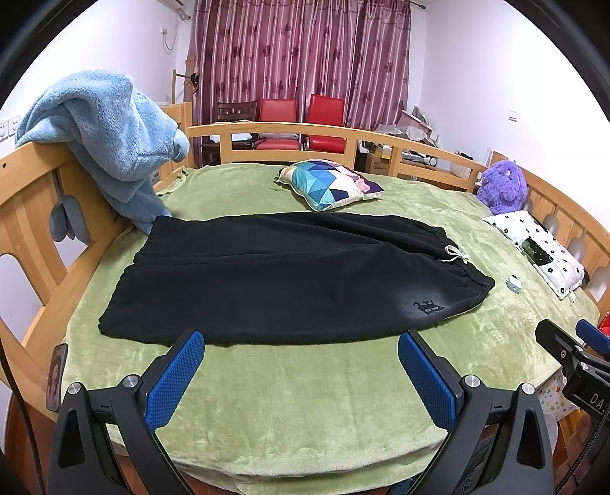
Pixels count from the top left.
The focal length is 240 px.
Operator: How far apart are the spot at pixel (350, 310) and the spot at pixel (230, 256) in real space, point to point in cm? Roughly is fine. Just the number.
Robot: 29
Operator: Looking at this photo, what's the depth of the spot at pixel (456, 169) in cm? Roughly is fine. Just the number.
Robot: 150
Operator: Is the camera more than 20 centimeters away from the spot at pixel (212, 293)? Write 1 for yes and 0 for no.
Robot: 1
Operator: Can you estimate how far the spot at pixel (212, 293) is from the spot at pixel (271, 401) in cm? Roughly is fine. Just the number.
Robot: 24
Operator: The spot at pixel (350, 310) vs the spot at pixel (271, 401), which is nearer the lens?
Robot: spot at pixel (271, 401)
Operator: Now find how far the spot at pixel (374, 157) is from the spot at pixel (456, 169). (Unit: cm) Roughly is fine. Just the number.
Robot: 73
